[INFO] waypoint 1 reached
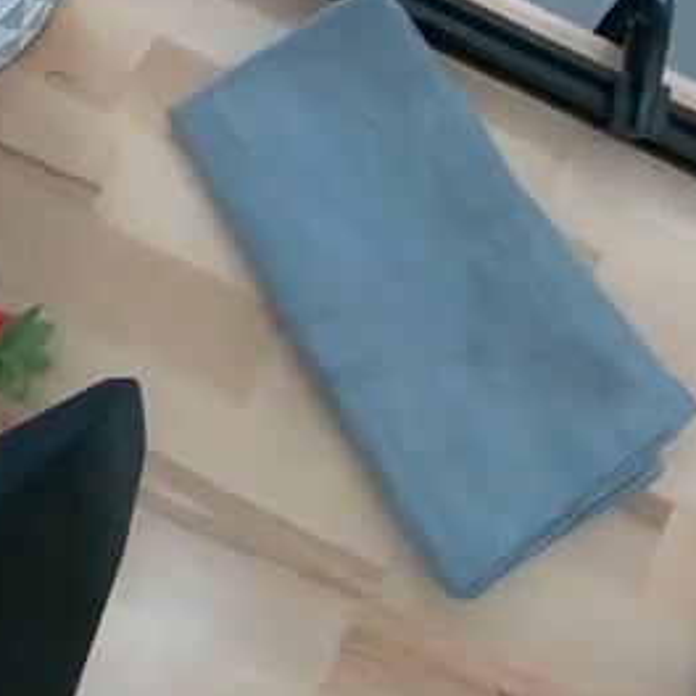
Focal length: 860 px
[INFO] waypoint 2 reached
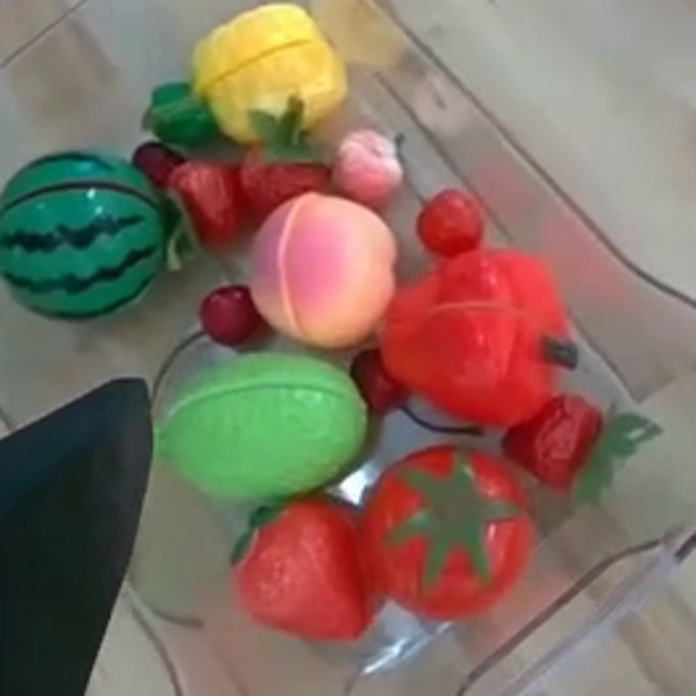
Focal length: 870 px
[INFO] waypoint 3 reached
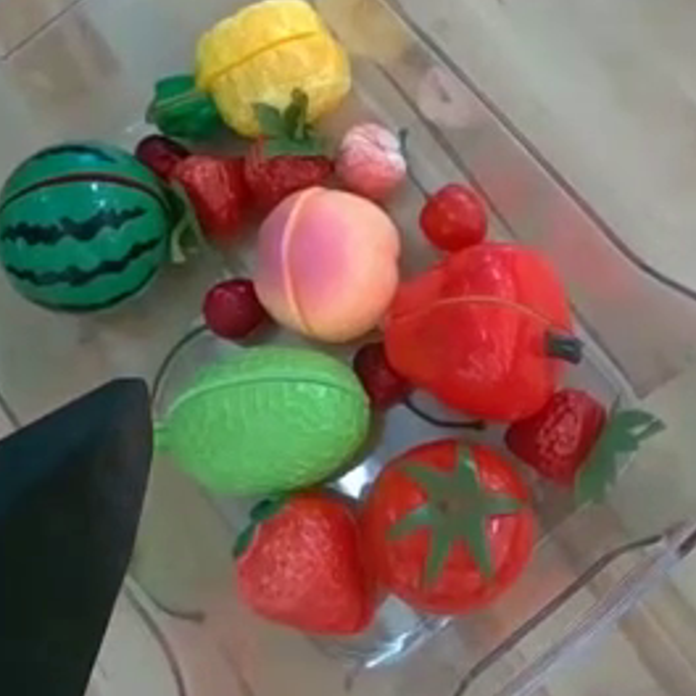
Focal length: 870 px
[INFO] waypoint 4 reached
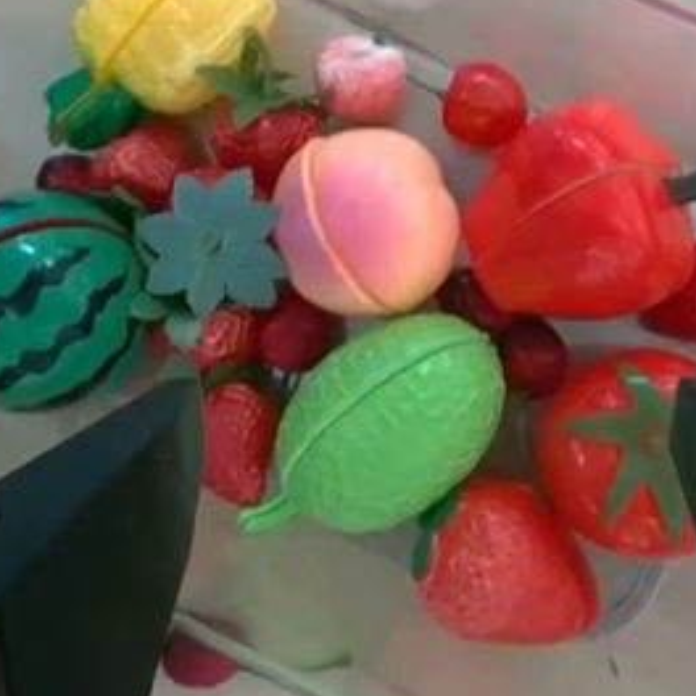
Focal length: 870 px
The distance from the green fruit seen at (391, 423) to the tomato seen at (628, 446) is six centimetres.
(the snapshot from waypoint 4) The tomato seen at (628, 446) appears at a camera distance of twenty-one centimetres.
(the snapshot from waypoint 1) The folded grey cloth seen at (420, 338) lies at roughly thirty-six centimetres from the camera.
